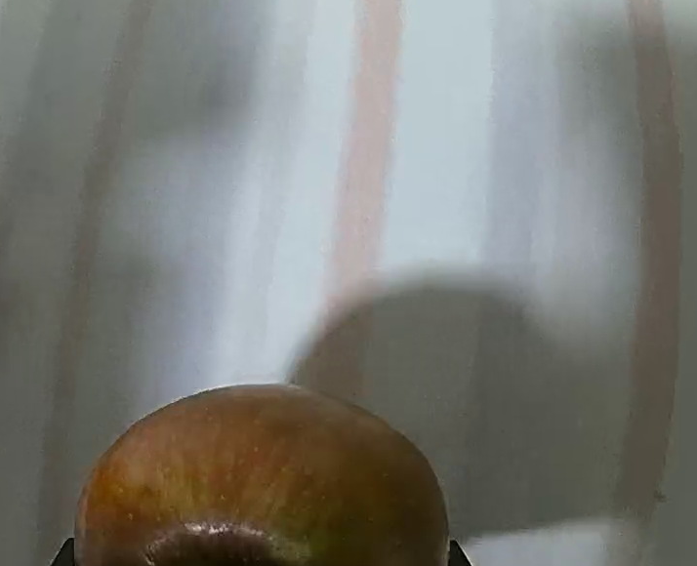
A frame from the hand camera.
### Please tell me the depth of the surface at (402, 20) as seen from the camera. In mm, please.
173 millimeters

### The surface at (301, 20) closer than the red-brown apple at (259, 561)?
no

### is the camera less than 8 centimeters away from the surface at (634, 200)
no

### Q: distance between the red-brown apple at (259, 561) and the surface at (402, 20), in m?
0.157 meters

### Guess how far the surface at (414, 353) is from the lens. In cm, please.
15.4 centimeters

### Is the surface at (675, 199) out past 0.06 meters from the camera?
yes

